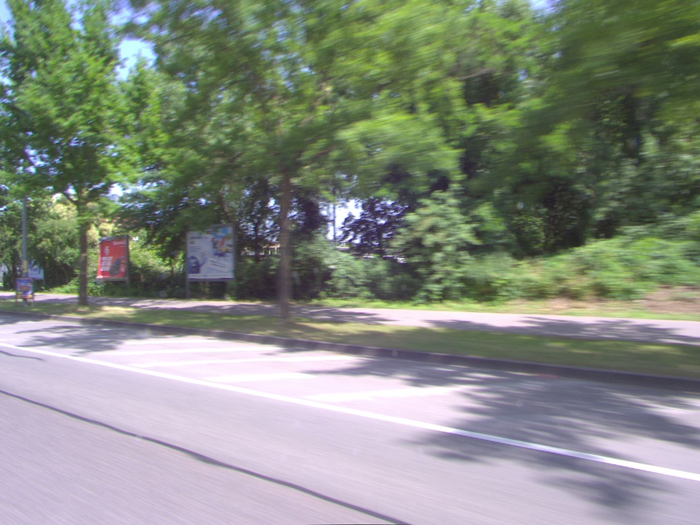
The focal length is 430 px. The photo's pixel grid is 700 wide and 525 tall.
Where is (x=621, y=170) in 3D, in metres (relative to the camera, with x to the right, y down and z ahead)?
(10.23, -3.34, 16.00)

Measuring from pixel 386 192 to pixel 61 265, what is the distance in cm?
3071

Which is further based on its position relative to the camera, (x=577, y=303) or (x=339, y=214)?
(x=339, y=214)

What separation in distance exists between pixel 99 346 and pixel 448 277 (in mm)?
10434

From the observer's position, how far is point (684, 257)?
42.3 ft

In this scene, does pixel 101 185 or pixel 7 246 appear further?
pixel 7 246

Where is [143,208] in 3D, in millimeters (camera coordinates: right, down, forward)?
(-10928, -2736, 23028)

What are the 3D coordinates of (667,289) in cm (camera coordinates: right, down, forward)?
(914, 74, 1214)

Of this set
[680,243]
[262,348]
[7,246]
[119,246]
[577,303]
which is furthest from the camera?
[7,246]

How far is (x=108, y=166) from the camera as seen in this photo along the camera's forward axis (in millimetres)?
14361

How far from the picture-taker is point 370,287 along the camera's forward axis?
54.4 feet

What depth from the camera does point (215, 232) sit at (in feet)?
70.8

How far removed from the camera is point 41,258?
33.8 m

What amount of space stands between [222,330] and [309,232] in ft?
29.5

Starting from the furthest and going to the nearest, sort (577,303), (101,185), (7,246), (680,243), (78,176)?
1. (7,246)
2. (101,185)
3. (78,176)
4. (680,243)
5. (577,303)

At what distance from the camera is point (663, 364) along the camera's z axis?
20.8 ft

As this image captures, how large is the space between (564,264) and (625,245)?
2.05 m

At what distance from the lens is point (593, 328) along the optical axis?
379 inches

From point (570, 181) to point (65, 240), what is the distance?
1294 inches

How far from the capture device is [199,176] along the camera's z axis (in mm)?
13914

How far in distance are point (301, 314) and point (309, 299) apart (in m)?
3.81

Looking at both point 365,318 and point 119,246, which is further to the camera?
point 119,246

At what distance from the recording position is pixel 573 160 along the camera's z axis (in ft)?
25.4
